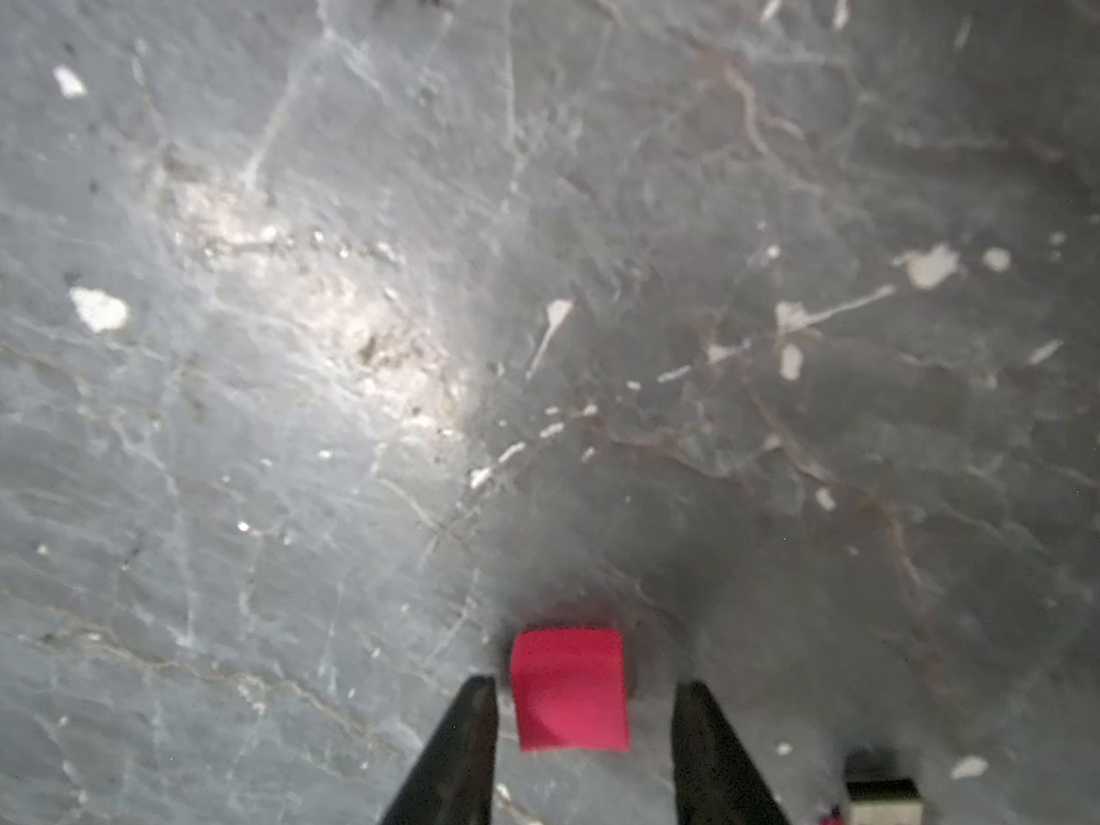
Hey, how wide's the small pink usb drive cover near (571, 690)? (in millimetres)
19
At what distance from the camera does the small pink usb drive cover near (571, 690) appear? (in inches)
3.7
